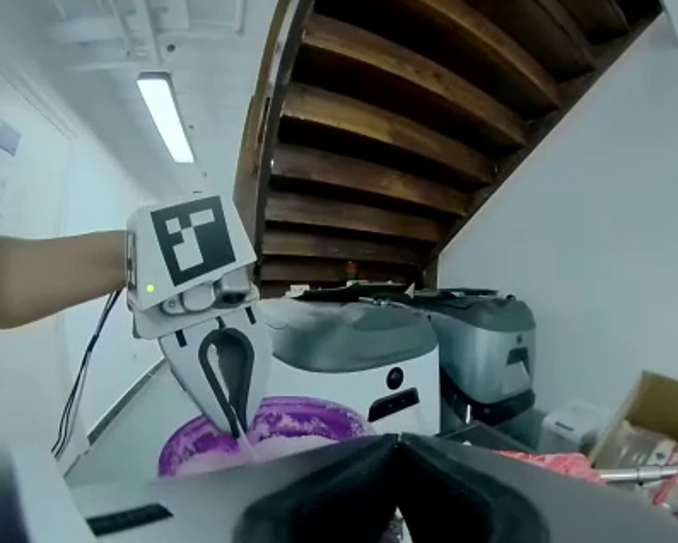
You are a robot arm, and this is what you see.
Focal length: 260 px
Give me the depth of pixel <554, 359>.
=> Around 914 millimeters
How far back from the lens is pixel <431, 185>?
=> Around 1423 millimeters
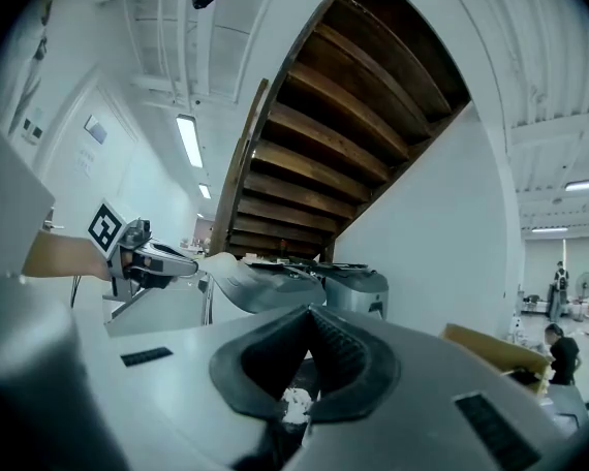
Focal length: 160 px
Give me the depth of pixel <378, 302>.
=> Around 964 millimeters
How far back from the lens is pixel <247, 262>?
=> Around 832 millimeters
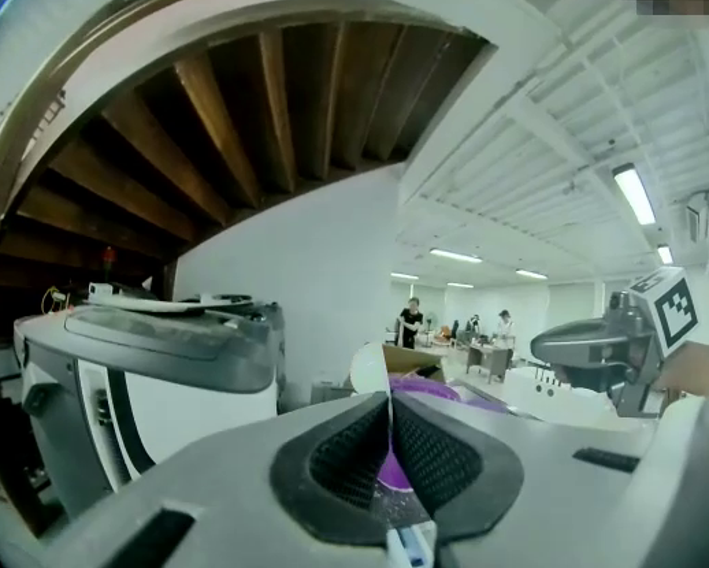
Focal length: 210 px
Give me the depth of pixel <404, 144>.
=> Around 1593 millimeters
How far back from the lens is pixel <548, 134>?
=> Around 880 millimeters
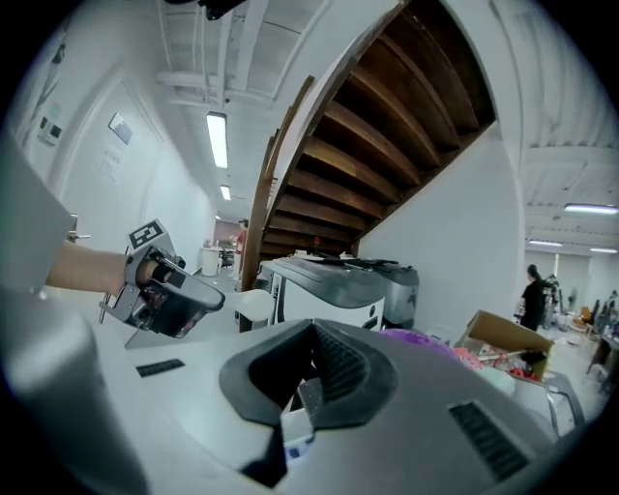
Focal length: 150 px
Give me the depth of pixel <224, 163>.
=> Around 1876 millimeters
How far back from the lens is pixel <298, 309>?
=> Around 541 millimeters
